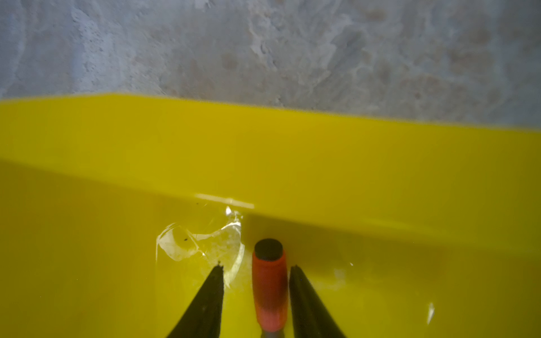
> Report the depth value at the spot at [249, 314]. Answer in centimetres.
Maybe 12.4 centimetres.
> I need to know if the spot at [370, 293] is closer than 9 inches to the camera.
yes
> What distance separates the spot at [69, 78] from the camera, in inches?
Roughly 4.8 inches.
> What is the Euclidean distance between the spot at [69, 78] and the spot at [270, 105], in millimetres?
roughly 132 millimetres
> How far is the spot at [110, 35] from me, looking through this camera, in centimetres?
I'd estimate 11.2 centimetres.
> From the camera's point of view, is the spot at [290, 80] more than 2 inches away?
yes
